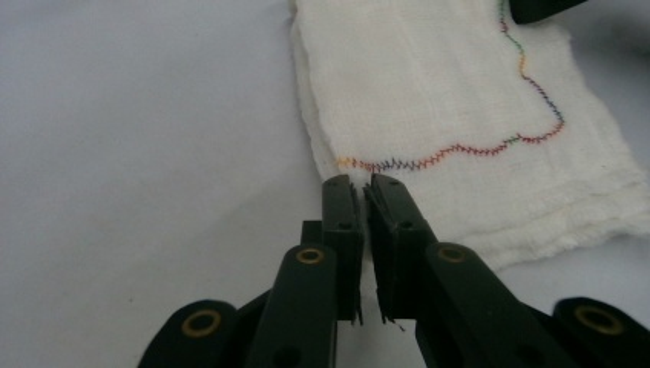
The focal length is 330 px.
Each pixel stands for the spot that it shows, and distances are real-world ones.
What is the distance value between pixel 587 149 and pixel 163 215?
0.16 m

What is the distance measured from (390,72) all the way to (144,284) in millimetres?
110

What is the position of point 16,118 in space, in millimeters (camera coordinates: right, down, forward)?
(-110, -23, 117)

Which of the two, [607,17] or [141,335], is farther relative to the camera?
[607,17]

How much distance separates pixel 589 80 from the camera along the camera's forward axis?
18.1 cm

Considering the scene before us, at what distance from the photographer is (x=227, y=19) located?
6.06 inches

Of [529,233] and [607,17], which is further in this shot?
[607,17]

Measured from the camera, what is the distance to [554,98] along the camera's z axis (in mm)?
147

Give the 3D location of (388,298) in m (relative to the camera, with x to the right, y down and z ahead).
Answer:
(0.014, 0.026, 0.075)

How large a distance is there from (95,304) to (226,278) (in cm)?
3.8

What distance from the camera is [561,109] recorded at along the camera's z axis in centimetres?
14.4

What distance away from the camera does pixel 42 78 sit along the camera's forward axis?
0.12 m

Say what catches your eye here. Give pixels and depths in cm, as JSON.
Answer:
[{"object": "cloth", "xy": [460, 115], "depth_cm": 12.1}]

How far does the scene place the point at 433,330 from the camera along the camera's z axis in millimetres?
67

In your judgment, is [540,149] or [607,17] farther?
[607,17]

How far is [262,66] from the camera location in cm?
14.6

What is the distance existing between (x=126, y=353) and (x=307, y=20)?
127 mm

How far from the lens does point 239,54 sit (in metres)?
0.15
